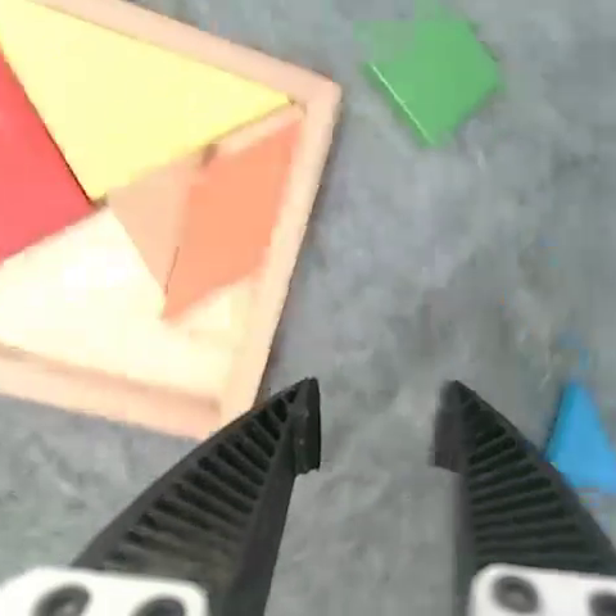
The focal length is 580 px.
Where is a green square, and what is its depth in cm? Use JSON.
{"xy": [443, 73], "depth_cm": 19.5}
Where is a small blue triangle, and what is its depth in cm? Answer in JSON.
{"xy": [581, 452], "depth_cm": 21.2}
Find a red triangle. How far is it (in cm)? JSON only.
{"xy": [12, 191], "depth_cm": 17.6}
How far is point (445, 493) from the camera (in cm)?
21.1
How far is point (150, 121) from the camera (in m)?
0.183
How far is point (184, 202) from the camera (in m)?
0.186
